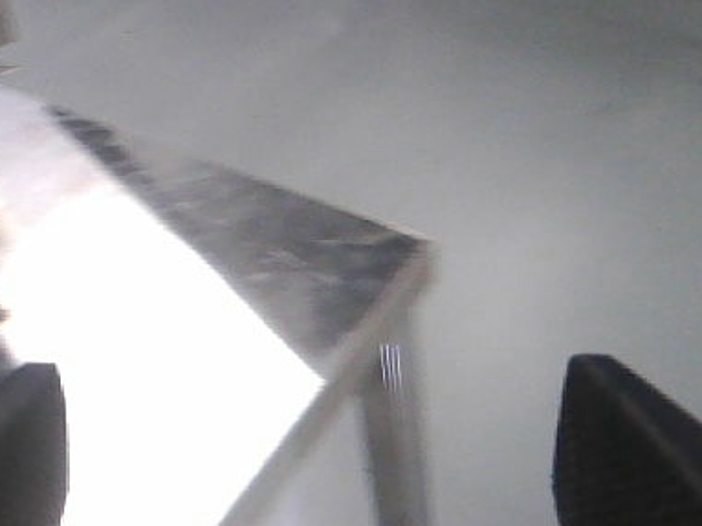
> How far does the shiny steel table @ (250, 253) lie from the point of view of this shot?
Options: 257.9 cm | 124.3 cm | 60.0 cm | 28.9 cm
60.0 cm
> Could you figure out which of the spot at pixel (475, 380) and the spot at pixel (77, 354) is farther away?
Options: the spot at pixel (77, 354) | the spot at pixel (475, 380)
the spot at pixel (475, 380)
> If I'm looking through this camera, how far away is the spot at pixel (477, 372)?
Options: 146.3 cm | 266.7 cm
146.3 cm
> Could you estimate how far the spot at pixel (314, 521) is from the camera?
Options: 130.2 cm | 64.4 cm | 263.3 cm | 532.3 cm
130.2 cm
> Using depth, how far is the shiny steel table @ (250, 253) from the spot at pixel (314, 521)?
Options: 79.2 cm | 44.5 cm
79.2 cm
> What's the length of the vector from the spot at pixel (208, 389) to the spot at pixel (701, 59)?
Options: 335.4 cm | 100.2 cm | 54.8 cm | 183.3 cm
183.3 cm
